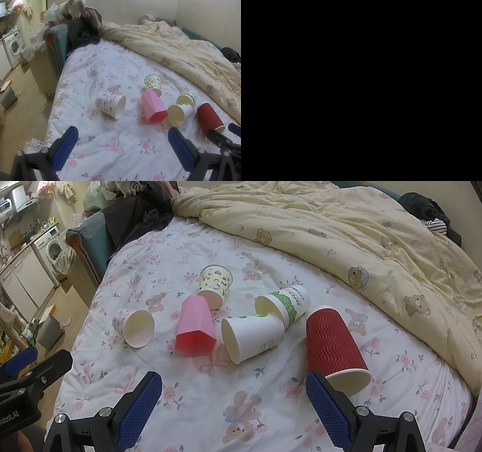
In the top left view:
The span of the patterned white cup @ x=110, y=104 along its longest direction is 9.1 centimetres.
The patterned white cup @ x=110, y=104 is roughly 5.7 centimetres across.
Seen from the camera, the patterned white cup @ x=110, y=104 lies at a depth of 27.9 centimetres.
